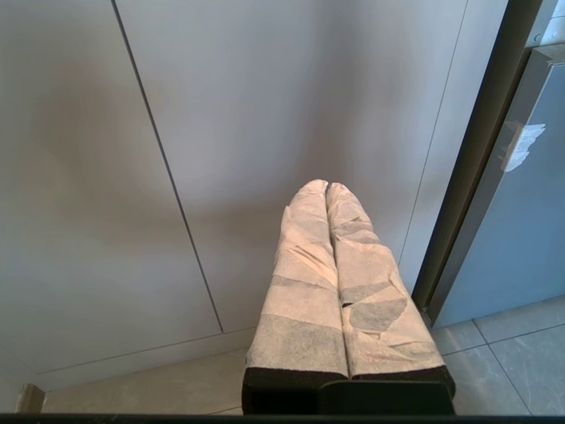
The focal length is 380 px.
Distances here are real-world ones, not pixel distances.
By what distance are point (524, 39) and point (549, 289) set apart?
2.642 ft

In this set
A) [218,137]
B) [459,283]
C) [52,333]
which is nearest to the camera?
[218,137]

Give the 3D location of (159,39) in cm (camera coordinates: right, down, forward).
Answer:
(-14.3, -20.1, 44.7)

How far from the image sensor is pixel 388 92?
580 millimetres

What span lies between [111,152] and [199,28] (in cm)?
20.9

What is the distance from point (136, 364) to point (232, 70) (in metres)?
0.806

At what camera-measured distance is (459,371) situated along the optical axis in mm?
1001

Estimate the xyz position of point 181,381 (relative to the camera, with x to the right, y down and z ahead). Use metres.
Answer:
(-0.266, 0.448, 0.997)

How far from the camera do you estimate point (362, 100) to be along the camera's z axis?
0.580 m

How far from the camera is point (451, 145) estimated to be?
698 millimetres

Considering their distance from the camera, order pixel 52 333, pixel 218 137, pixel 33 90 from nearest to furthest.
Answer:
pixel 33 90, pixel 218 137, pixel 52 333

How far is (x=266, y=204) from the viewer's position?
681 mm

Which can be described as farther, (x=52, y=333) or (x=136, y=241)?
(x=52, y=333)

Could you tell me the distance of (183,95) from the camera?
50.1cm

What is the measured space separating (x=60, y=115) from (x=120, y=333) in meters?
0.548

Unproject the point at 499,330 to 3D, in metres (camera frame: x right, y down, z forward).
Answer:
(0.633, 0.343, 1.078)

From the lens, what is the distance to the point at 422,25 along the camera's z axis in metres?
0.519

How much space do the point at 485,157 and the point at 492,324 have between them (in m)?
0.626

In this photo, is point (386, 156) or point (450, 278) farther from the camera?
point (450, 278)

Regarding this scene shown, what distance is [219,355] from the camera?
104.4cm

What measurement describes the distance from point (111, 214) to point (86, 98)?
198 millimetres

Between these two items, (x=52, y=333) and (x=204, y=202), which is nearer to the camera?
(x=204, y=202)

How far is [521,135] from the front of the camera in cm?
59.7
